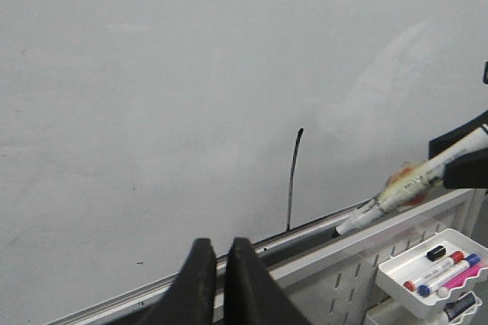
What lateral offset do the fingertips have to make up to be aligned with the marker @ (487, 136)? A rough figure will do. Tell me briefly.
Answer: It's 7 inches right.
Is the whiteboard @ (128, 94) left or right of the gripper, and by how much? A rough figure will do. Tell me briefly.
Answer: 2 inches left.
how far till the fingertips are even with the whiteboard @ (128, 94)
A rough figure will do. Tell me briefly.
Answer: Around 7 inches to go.
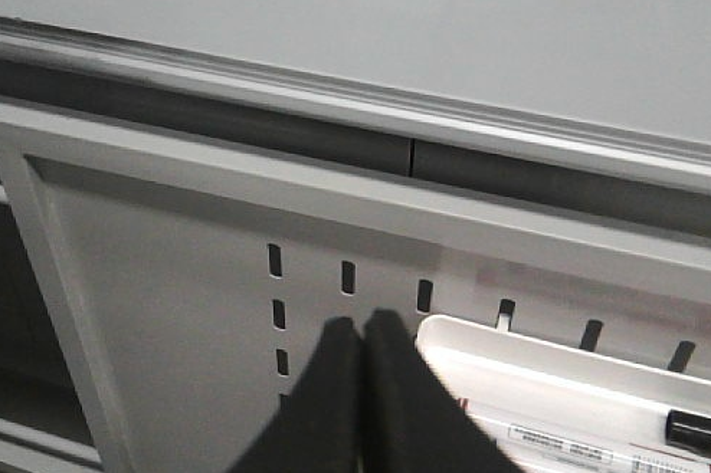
What lateral offset do the fingertips have to make up to be aligned with the marker @ (642, 465)? A rough figure will do. Tell me briefly.
Answer: It's 5 inches right.
how far till the fingertips are even with the marker @ (642, 465)
A rough figure will do. Tell me briefly.
Answer: Around 6 inches to go.
